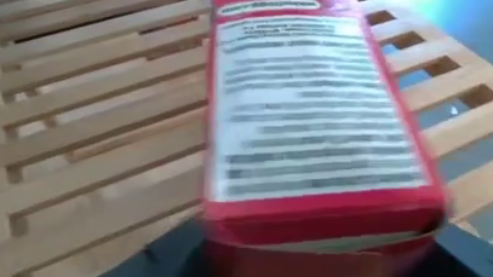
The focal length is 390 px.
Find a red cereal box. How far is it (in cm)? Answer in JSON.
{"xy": [325, 192], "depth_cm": 6.8}
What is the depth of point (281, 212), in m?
0.066
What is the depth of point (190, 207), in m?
0.153
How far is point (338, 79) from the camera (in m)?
0.088
